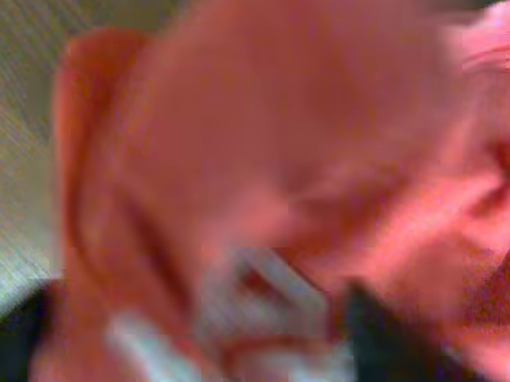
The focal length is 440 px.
> If I'm looking through this camera, how far away is the fabric at (x=317, y=142)?
(1) 88 mm
(2) 125 mm
(3) 62 mm
(4) 179 mm
(4)
> Is the fabric at (x=317, y=142) within 30 mm of the gripper's line of approach?
(1) Yes
(2) No
(2)
